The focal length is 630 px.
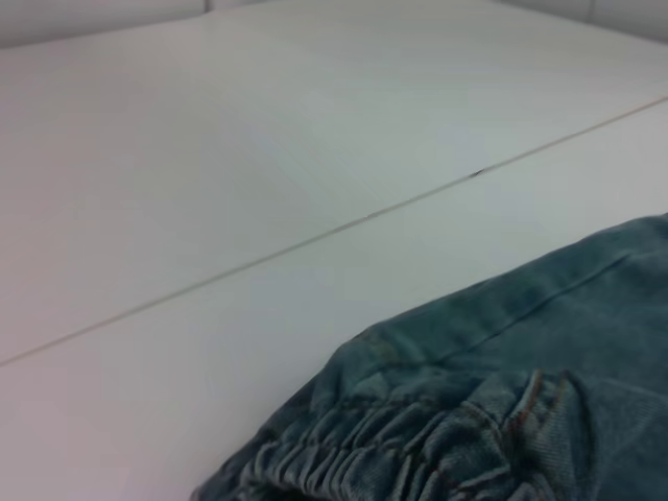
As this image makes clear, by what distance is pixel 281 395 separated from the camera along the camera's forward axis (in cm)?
30.9

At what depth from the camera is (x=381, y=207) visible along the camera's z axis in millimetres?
462

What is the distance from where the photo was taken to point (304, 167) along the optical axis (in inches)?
20.18

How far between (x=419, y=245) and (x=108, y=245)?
203mm

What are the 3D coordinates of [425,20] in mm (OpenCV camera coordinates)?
(139, -328, 898)

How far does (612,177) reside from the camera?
0.504 m

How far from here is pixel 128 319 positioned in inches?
13.91

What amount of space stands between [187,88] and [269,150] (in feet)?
0.582

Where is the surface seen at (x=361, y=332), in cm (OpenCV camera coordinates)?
(1.9, 4.2, 33.8)

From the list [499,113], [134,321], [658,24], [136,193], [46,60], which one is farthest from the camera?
[658,24]

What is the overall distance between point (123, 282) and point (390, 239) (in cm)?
17.2

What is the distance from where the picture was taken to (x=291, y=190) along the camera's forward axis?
0.479 meters

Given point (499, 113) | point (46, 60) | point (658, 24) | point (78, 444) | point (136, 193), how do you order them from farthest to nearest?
point (658, 24) > point (46, 60) > point (499, 113) > point (136, 193) > point (78, 444)

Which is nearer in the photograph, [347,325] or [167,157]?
[347,325]

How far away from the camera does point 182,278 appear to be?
38.6cm

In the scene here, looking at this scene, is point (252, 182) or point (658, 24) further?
point (658, 24)

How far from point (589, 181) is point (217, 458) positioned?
14.42 inches

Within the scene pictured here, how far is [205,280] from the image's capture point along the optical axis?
1.262 feet

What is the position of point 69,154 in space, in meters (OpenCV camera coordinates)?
(-0.210, -0.081, 0.525)

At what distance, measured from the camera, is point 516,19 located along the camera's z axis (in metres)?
0.905

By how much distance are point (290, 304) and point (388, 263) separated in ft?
0.240

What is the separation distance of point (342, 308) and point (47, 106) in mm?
408

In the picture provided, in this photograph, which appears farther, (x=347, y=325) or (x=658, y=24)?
(x=658, y=24)
